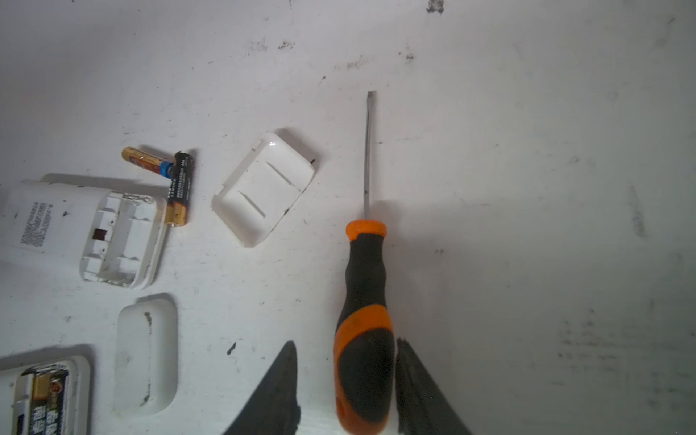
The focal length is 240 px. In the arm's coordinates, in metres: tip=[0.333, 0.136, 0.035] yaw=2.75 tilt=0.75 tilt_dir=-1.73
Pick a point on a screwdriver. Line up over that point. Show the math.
Screwdriver: at (365, 301)
Going straight down, the gripper lands at: (346, 350)
Offset right in the picture ~ 0.008 m
Offset up in the picture ~ 0.017 m
Picture right, in the arm's axes = (cos(yaw), sin(yaw)) = (cos(2.75), sin(2.75)) = (-0.924, 0.382)
Picture up, in the arm's axes = (-sin(yaw), cos(yaw)) = (-0.382, -0.924)
Move = offset right * picture right + offset up * picture up = 0.008 * (-0.924, 0.382) + 0.017 * (-0.382, -0.924) = (-0.014, -0.013) m
New position = tip + move = (0.333, 0.136) + (-0.014, -0.013) = (0.319, 0.123) m
Length of the move = sqrt((-0.014)**2 + (-0.013)**2) = 0.019 m
Lined up before the move (within 0.02 m)? 0.019 < 0.02, so yes
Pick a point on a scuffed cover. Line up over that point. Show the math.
Scuffed cover: at (145, 354)
Going straight down, the gripper lands at: (346, 350)
Offset right in the picture ~ -0.112 m
Offset up in the picture ~ -0.009 m
Picture right, in the arm's axes = (cos(yaw), sin(yaw)) = (cos(2.75), sin(2.75)) = (-0.924, 0.382)
Picture up, in the arm's axes = (-sin(yaw), cos(yaw)) = (-0.382, -0.924)
Move = offset right * picture right + offset up * picture up = -0.112 * (-0.924, 0.382) + (-0.009) * (-0.382, -0.924) = (0.107, -0.034) m
New position = tip + move = (0.333, 0.136) + (0.107, -0.034) = (0.440, 0.102) m
Length of the move = sqrt(0.107**2 + (-0.034)**2) = 0.112 m
Lined up before the move (within 0.02 m)? 0.112 >= 0.02, so no
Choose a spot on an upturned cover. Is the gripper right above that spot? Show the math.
Upturned cover: at (263, 189)
Going straight down, the gripper lands at: (346, 350)
Offset right in the picture ~ -0.052 m
Offset up in the picture ~ 0.075 m
Picture right, in the arm's axes = (cos(yaw), sin(yaw)) = (cos(2.75), sin(2.75)) = (-0.924, 0.382)
Picture up, in the arm's axes = (-sin(yaw), cos(yaw)) = (-0.382, -0.924)
Move = offset right * picture right + offset up * picture up = -0.052 * (-0.924, 0.382) + 0.075 * (-0.382, -0.924) = (0.019, -0.089) m
New position = tip + move = (0.333, 0.136) + (0.019, -0.089) = (0.352, 0.047) m
Length of the move = sqrt(0.019**2 + (-0.089)**2) = 0.091 m
Lined up (within 0.02 m)? 0.091 >= 0.02, so no
